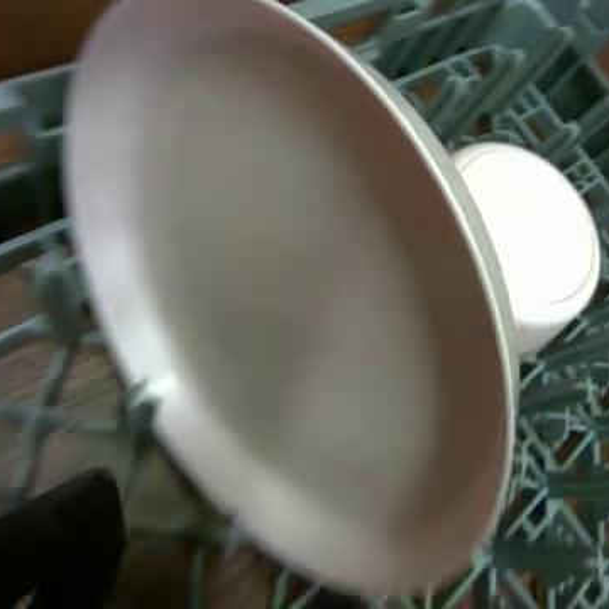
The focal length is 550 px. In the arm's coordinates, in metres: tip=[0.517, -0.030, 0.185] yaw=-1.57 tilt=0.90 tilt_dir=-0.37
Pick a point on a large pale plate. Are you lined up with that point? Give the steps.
Large pale plate: at (271, 288)
Spot straight below the gripper: (233, 515)
Gap right in the image ≈ -0.006 m, after correcting for the viewing angle (in raw pixels, the point is right of the landing spot)
Gap up in the image ≈ 0.069 m
Image right, in the arm's axes = (cos(yaw), sin(yaw)) = (cos(-1.57), sin(-1.57)) = (0.001, -1.000)
Image up, in the arm's axes = (-sin(yaw), cos(yaw)) = (1.000, 0.001)
Move = gap right × image right + gap up × image up = -0.006 × (0.001, -1.000) + 0.069 × (1.000, 0.001) = (0.069, 0.006) m
Target = tip + move = (0.517, -0.030) + (0.069, 0.006) = (0.586, -0.024) m
Length of the move = √(0.069² + 0.006²) = 0.069 m
Lined up (within 0.02 m)? 0.069 ≥ 0.02, so no
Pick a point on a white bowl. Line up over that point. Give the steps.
White bowl: at (540, 229)
Spot straight below the gripper: (233, 515)
Gap right in the image ≈ 0.124 m
Gap up in the image ≈ 0.130 m
Image right, in the arm's axes = (cos(yaw), sin(yaw)) = (cos(-1.57), sin(-1.57)) = (0.001, -1.000)
Image up, in the arm's axes = (-sin(yaw), cos(yaw)) = (1.000, 0.001)
Move = gap right × image right + gap up × image up = 0.124 × (0.001, -1.000) + 0.130 × (1.000, 0.001) = (0.130, -0.124) m
Target = tip + move = (0.517, -0.030) + (0.130, -0.124) = (0.647, -0.154) m
Length of the move = √(0.130² + (-0.124)²) = 0.180 m
Already lined up (within 0.02 m)? 0.180 ≥ 0.02, so no
